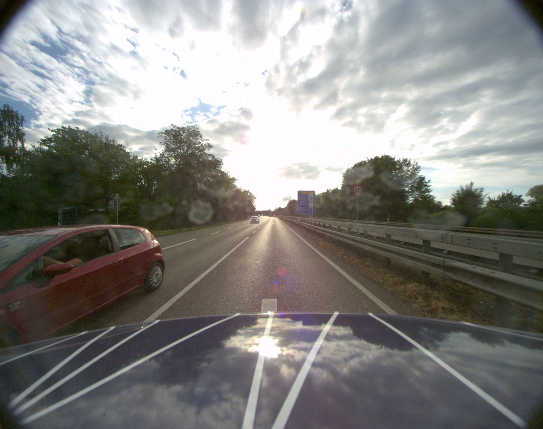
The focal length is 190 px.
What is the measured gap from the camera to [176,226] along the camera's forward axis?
80.5 feet

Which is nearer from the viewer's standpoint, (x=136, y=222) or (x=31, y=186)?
(x=136, y=222)

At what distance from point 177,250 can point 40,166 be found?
28.1 meters

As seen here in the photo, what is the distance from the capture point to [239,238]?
542 inches

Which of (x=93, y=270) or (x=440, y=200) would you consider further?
(x=440, y=200)

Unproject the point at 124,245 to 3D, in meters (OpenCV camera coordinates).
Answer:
(-2.92, 0.57, 3.75)

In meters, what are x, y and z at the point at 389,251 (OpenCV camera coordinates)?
(3.00, 0.89, 4.88)

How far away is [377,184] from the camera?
2894cm

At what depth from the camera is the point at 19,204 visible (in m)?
20.8

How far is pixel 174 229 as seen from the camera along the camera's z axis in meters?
24.5

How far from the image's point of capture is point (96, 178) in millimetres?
28379

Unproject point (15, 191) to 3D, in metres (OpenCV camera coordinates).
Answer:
(-28.16, -2.74, 20.89)

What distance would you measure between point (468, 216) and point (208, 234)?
124 feet

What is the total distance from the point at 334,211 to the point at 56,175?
5517cm

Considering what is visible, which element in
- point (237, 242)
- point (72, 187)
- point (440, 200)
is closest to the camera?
point (237, 242)

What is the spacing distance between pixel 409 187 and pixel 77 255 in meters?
37.6

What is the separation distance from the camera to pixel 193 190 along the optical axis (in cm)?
2898

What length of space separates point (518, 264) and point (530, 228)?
3161 centimetres

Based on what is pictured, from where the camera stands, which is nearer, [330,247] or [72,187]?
[330,247]

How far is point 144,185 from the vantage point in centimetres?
4641

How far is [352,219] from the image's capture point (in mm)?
37200

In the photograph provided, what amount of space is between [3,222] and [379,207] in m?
48.7

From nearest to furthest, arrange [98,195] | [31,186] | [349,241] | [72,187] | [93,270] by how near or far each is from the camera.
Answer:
[93,270], [349,241], [31,186], [72,187], [98,195]
